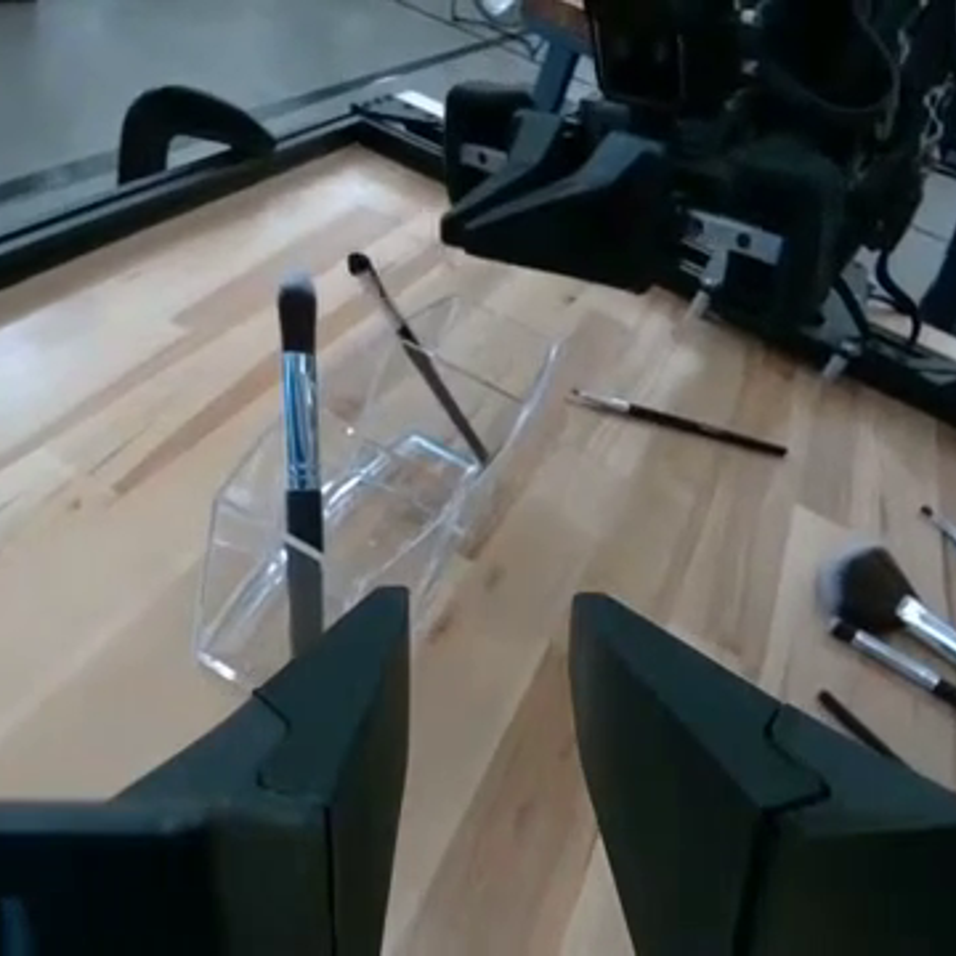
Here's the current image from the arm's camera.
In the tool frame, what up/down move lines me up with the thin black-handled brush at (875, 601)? Move 14.0 centimetres down.
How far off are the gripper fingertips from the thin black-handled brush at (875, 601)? Something like 37.4 centimetres.
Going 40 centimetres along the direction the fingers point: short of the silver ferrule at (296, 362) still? No
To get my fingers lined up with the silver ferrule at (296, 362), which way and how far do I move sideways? Approximately 5.4 centimetres left.
